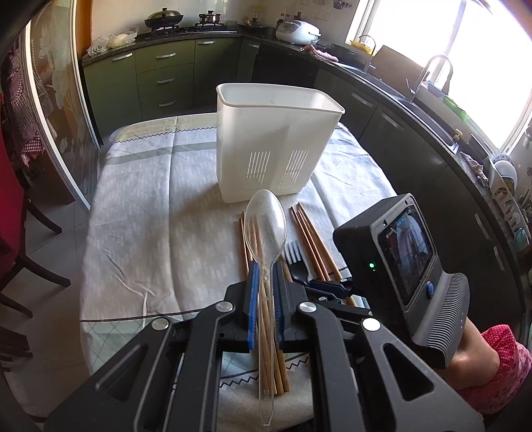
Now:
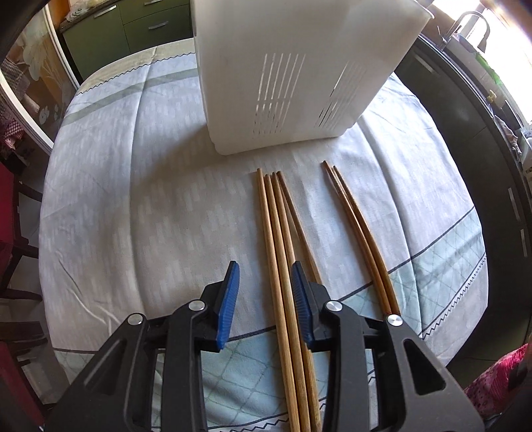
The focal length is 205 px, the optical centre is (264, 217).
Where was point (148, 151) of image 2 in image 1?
[180, 195]
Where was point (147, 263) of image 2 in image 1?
[179, 259]
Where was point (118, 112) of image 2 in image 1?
[155, 166]
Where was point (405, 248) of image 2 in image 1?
[344, 259]
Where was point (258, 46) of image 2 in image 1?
[248, 149]
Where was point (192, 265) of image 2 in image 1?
[207, 261]
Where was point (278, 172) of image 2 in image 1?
hidden
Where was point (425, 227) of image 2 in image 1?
hidden
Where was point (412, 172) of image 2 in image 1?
[353, 212]
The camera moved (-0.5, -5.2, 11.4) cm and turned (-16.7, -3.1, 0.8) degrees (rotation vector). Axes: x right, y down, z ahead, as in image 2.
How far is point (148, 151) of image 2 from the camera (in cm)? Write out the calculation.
Match in image 1: (180, 195)
Lens distortion: too large to triangulate
Estimated depth ≈ 15.8 cm
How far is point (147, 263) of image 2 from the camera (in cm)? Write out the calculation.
Match in image 1: (179, 259)
Lens distortion: too large to triangulate
Estimated depth ≈ 13.1 cm
